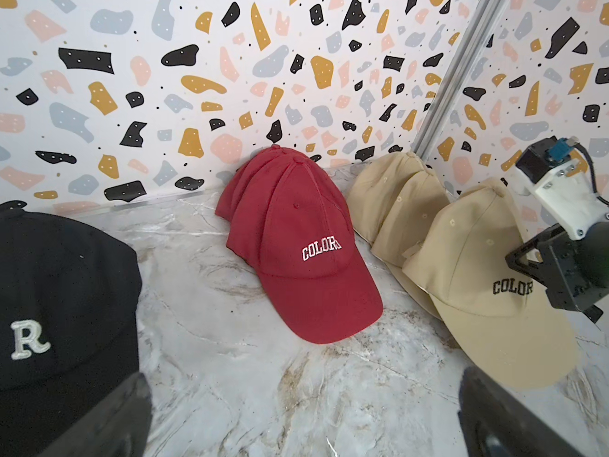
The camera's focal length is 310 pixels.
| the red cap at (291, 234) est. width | 16 cm |
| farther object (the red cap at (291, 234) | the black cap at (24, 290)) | The red cap |
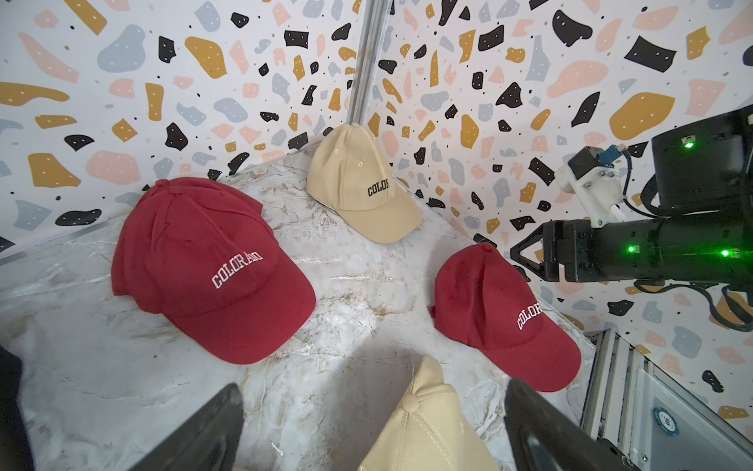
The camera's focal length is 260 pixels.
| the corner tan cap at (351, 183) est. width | 14 cm |
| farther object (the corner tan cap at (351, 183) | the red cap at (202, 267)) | The corner tan cap |
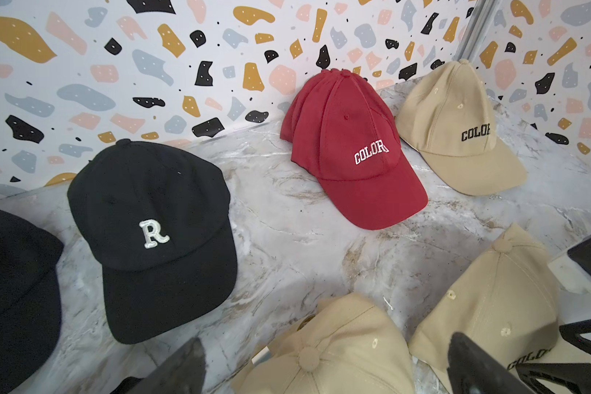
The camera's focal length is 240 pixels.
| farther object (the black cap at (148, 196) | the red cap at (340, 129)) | The red cap |
